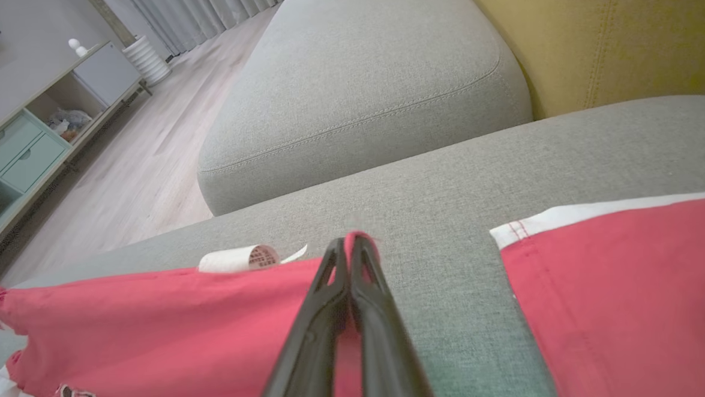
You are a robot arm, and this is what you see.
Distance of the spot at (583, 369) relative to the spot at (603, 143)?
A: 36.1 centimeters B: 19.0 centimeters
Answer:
B
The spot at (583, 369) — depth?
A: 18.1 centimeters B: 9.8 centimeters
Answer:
B
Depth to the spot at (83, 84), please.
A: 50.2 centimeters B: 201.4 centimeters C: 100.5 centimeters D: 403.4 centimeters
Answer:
B
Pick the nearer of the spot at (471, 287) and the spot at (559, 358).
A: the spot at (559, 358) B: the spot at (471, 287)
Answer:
A
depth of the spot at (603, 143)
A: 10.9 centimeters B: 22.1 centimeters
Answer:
B
